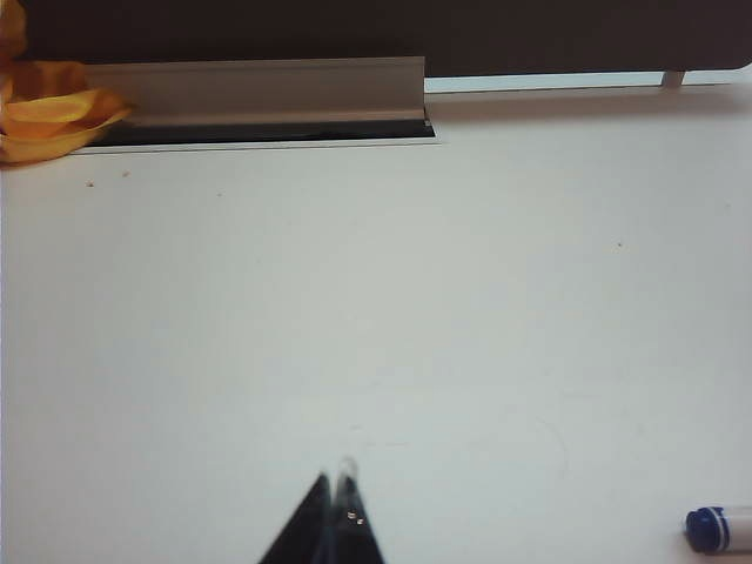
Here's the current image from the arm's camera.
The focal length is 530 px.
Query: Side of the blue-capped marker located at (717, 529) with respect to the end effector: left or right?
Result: right
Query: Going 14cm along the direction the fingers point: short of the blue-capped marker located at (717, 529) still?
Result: nope
